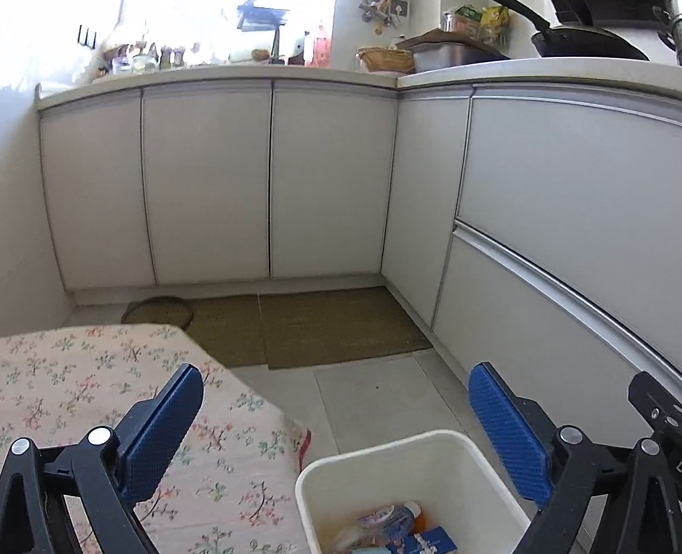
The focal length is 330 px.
[request] Is the spot at pixel (553, 399) farther from the camera than the spot at pixel (305, 160)?
[reply] no
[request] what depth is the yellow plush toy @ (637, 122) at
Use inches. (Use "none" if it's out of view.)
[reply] none
[request] camera to the spot at pixel (69, 167) distance pls
Use inches.
[reply] Roughly 28.3 inches.
[request] How far does the floral cloth @ (71, 408) lie from the point of view of this shot? Use inches. (Use "none" if it's out of view.)
[reply] About 12.2 inches.
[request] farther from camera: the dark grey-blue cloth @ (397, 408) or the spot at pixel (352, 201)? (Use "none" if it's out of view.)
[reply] none
[request] Is a white square bin in the frame?
[reply] yes
[request] Estimate how far from the lens the blue card packet is. Use inches. (Use "none" if it's out of view.)
[reply] Close to 13.0 inches.
